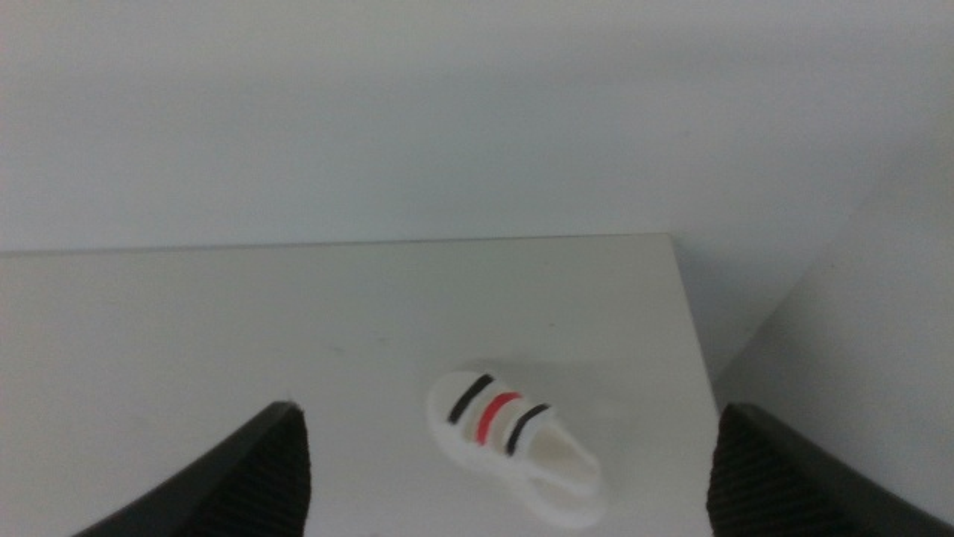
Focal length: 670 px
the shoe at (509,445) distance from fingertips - 287 mm
